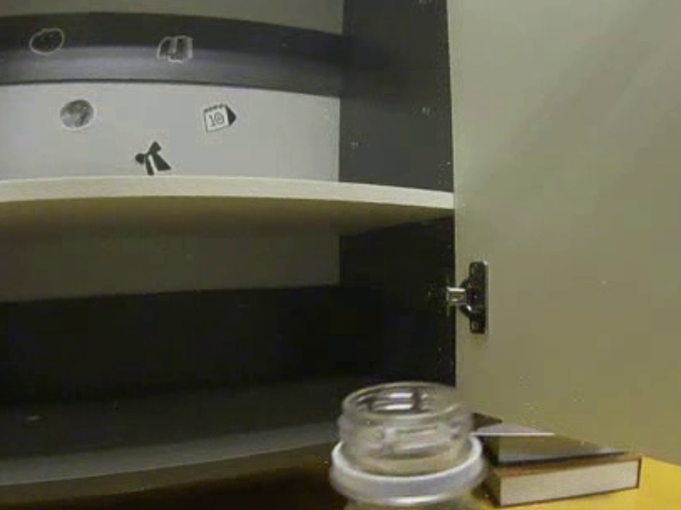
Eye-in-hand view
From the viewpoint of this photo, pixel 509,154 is 0.387 m away.
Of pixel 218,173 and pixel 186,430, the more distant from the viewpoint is pixel 218,173.
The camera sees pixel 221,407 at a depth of 0.510 m.
